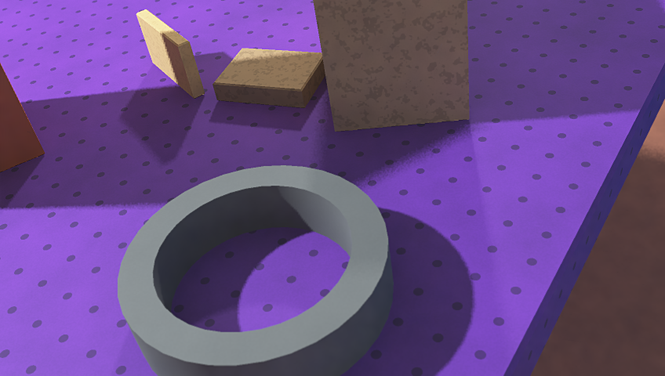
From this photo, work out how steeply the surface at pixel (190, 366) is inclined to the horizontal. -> Around 90°
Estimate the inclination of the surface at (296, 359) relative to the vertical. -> Around 0°
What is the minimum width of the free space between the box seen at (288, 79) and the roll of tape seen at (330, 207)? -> Around 3.0 inches
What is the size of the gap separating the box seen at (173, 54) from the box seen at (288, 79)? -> Around 0.4 inches
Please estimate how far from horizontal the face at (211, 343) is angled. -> Around 0°
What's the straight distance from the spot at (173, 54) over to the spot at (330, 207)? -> Around 6.3 inches
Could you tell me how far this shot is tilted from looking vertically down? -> Around 50°
